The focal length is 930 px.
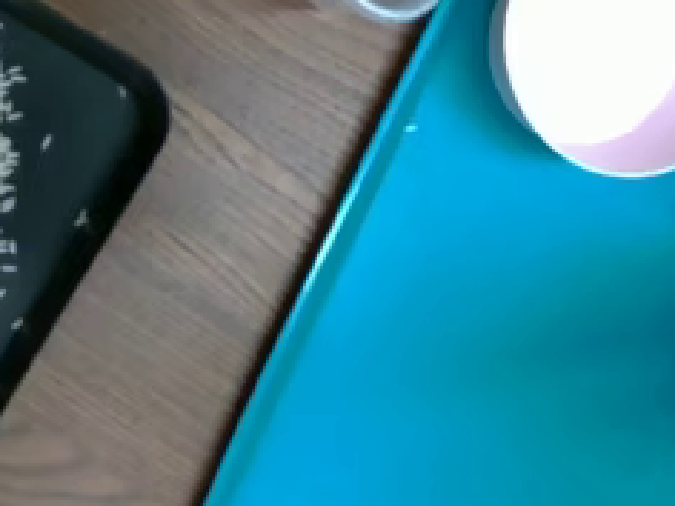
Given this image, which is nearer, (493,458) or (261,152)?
(261,152)

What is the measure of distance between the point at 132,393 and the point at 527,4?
251 mm

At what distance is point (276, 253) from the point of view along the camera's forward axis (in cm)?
42.9

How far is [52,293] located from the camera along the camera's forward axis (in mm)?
404

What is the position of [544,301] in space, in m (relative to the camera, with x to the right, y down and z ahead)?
(0.099, 0.023, 0.468)

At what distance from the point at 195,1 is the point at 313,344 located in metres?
0.167

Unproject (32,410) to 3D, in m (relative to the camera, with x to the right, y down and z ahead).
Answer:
(-0.137, 0.070, 0.413)

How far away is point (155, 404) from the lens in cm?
42.7

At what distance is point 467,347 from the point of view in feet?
1.512

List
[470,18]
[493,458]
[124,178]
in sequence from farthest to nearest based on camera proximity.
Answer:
[493,458]
[470,18]
[124,178]

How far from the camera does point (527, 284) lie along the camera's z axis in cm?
46.4

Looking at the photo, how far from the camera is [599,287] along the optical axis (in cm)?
47.4

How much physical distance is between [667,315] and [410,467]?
15.0 centimetres

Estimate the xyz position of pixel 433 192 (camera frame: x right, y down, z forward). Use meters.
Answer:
(0.044, -0.029, 0.444)

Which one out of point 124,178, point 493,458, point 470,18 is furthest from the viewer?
point 493,458

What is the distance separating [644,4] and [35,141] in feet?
0.932

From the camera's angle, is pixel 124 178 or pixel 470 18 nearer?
pixel 124 178

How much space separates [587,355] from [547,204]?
0.260 ft

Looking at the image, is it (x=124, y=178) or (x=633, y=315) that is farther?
(x=633, y=315)

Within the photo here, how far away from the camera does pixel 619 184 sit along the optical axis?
1.535 ft

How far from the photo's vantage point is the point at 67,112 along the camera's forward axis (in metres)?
0.393

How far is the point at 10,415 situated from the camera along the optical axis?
41.1 centimetres

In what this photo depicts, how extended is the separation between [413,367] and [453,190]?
0.087 metres
